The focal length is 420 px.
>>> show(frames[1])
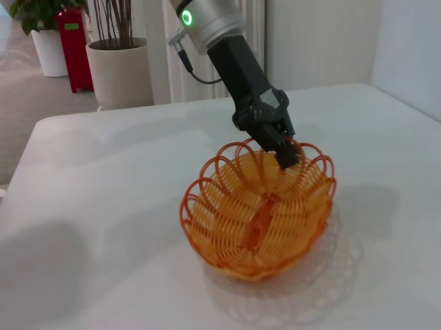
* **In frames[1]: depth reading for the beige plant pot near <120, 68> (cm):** 213
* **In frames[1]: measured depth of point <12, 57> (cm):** 369
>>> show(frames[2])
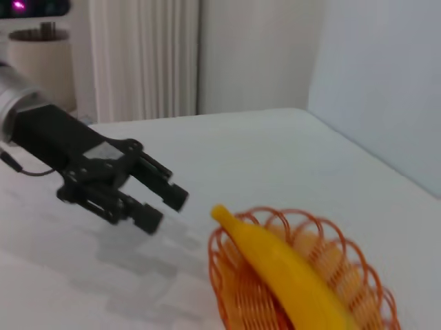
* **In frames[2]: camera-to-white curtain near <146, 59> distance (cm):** 145
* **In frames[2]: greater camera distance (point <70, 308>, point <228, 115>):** point <228, 115>
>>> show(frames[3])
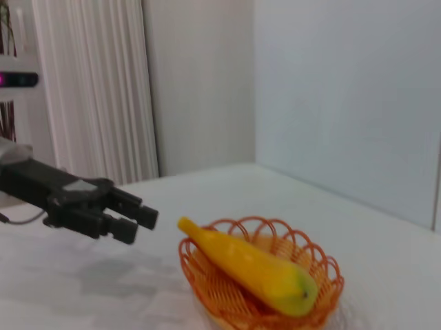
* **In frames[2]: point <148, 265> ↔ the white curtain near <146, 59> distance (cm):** 118
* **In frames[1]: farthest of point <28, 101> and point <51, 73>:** point <51, 73>
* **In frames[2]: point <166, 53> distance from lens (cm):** 146
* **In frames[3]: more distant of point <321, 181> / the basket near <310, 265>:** point <321, 181>
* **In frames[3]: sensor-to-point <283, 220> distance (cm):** 57
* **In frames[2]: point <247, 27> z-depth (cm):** 104
